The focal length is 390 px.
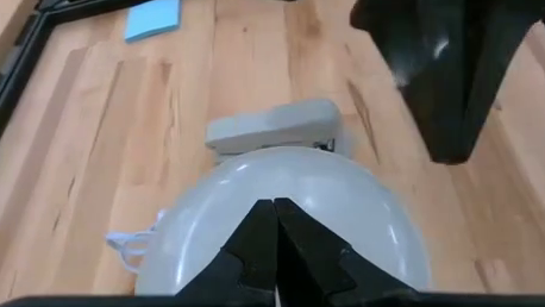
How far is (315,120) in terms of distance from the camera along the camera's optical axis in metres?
0.295

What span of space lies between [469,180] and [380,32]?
6.89 inches

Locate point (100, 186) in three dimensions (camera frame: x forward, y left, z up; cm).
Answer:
(35.6, 16.5, -3.1)

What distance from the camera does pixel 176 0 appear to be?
49.9 cm

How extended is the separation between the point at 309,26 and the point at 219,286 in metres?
0.407

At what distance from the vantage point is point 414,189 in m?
0.300

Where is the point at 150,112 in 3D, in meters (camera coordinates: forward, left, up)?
(0.399, 0.130, 0.043)

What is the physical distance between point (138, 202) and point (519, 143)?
31.3 centimetres

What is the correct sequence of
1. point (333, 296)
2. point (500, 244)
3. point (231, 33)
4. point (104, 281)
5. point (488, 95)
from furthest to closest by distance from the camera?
point (231, 33), point (104, 281), point (500, 244), point (488, 95), point (333, 296)

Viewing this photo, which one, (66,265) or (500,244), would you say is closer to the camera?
(500,244)

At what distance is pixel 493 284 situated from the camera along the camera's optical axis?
25.4 centimetres

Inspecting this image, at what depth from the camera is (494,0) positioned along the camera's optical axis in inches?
5.99

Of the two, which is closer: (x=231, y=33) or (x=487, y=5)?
(x=487, y=5)

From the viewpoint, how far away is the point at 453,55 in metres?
0.149

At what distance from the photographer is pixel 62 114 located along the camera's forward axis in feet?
1.394

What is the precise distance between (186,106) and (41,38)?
28.1 centimetres

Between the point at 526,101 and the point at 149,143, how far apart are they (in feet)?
1.091

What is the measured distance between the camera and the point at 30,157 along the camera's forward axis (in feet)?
1.302

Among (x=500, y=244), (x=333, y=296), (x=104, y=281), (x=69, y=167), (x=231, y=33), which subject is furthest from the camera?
(x=231, y=33)

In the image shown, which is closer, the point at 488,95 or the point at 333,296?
the point at 333,296

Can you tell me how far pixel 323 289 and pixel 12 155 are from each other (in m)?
0.451

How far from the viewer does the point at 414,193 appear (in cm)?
29.9

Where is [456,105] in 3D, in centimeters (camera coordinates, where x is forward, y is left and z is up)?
(14.9, -6.8, 1.8)
